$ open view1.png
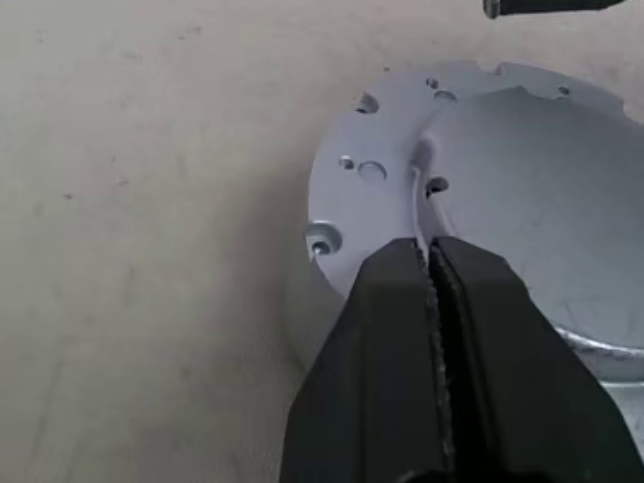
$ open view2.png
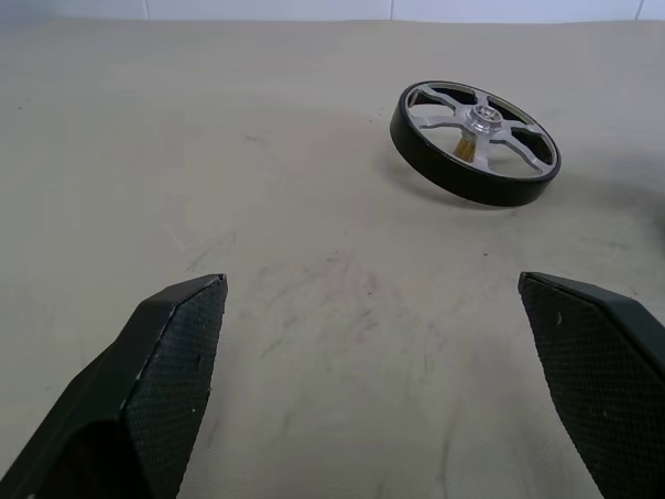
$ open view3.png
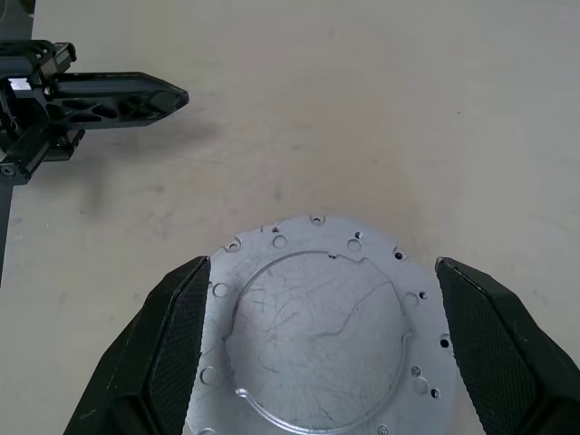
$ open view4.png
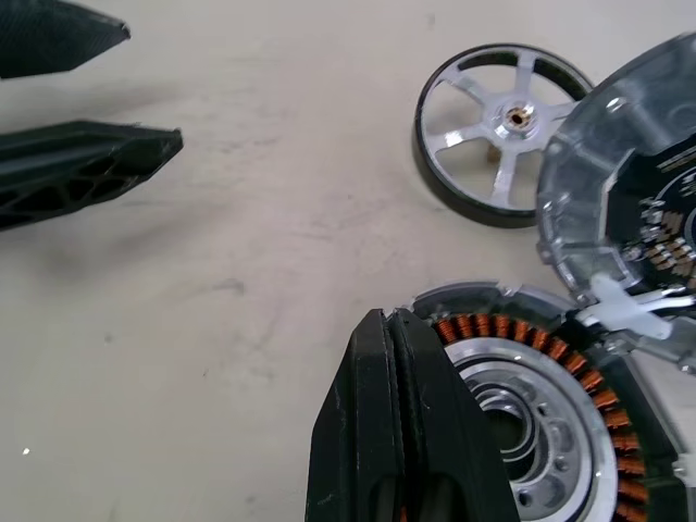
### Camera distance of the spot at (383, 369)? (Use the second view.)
Around 12.1 centimeters.

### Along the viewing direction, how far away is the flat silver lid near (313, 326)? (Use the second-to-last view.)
I'd estimate 11.0 centimeters.

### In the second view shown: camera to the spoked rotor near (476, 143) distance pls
Its depth is about 19.8 centimeters.

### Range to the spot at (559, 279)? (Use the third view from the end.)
About 9.3 centimeters.

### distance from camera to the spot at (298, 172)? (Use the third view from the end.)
The camera is 21.6 centimeters from the spot at (298, 172).

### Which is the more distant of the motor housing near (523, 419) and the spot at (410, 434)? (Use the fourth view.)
My answer is the motor housing near (523, 419).

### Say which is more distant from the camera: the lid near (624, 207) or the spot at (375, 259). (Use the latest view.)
The spot at (375, 259) sits farther back.

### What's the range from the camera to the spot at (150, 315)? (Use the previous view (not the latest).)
Estimated at 7.3 centimeters.

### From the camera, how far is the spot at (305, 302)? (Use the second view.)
Around 14.2 centimeters.

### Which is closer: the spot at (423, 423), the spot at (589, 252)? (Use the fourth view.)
The spot at (423, 423) is in front.

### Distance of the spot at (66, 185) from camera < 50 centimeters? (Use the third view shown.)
Yes

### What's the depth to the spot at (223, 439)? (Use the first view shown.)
11.4 centimeters from the camera.

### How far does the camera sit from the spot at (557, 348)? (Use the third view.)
Roughly 6.7 centimeters.

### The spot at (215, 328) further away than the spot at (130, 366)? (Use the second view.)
Yes

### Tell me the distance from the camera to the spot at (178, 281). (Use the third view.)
The camera is 8.5 centimeters from the spot at (178, 281).

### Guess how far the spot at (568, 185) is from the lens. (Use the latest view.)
Roughly 9.8 centimeters from the viewpoint.

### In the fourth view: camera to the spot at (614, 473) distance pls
Close to 10.6 centimeters.

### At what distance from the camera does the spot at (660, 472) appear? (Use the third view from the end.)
6.0 centimeters, roughly.

